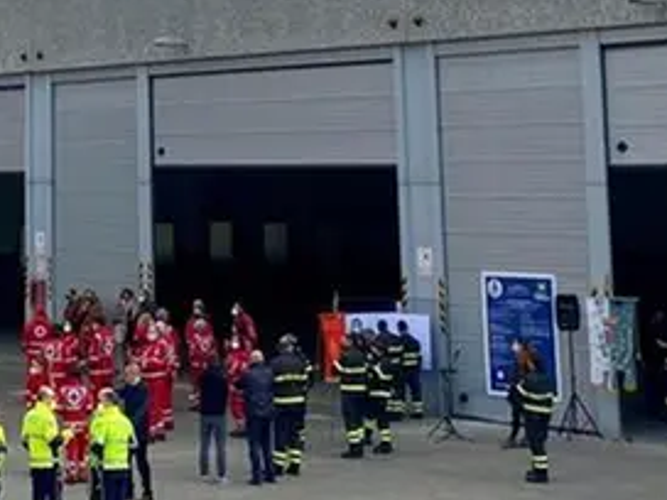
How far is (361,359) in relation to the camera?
1732cm

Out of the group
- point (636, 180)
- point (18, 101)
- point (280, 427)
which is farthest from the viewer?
point (636, 180)

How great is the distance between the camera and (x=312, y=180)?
33.2 meters

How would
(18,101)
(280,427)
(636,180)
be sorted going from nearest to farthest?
1. (280,427)
2. (18,101)
3. (636,180)

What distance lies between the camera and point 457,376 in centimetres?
2032

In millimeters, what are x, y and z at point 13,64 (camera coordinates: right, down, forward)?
(-6250, -3641, 24790)

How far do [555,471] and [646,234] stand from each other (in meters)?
16.0

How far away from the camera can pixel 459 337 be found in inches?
801

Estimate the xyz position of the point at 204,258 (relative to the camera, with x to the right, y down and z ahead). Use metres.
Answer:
(-2.97, 0.21, 30.06)

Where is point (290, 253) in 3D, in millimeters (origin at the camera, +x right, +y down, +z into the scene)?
(-1136, 90, 33756)

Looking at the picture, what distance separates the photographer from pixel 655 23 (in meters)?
18.7

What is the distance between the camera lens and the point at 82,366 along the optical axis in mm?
17248

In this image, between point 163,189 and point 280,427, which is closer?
point 280,427

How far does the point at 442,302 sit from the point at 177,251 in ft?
29.7

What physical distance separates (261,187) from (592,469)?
1607 cm

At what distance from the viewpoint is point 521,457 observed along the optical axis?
17.7 metres

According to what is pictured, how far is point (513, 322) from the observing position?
64.7ft

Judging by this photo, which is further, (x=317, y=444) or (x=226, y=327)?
(x=226, y=327)

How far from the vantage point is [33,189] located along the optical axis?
2470 cm

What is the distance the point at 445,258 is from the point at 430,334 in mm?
1166

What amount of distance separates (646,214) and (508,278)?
12.5 meters

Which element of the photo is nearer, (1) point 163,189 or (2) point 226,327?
(1) point 163,189

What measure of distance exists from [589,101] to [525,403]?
5.14 meters
